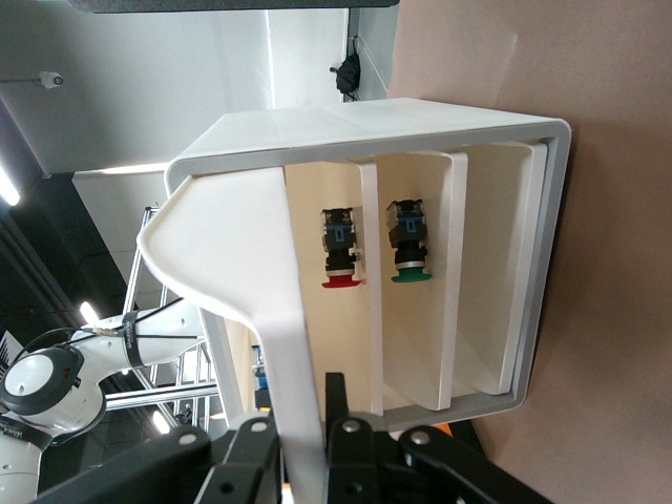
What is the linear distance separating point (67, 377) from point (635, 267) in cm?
70.0

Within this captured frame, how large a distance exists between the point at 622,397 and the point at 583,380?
0.037 metres

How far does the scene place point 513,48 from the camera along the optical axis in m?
0.369

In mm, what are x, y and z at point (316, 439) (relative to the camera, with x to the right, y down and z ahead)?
(-7, 53, 117)

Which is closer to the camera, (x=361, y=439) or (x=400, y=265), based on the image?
(x=361, y=439)

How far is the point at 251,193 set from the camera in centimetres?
21.0

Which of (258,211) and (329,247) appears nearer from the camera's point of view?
(258,211)

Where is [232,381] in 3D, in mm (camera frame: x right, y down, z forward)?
(-84, 98, 319)

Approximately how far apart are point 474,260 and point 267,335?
13.24 inches

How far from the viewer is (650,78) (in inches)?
9.57

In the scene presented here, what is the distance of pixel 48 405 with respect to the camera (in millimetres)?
566

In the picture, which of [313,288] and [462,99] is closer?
[313,288]

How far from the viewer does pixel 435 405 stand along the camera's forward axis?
0.401 meters

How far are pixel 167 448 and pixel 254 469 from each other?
3.0cm

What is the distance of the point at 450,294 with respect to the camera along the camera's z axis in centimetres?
35.0

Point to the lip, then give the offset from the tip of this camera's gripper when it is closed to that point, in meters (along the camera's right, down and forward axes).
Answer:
[298, 420], offset (-0.001, -0.016, -0.050)

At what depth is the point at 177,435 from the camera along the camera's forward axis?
10.9 cm

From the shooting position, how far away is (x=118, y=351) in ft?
2.159
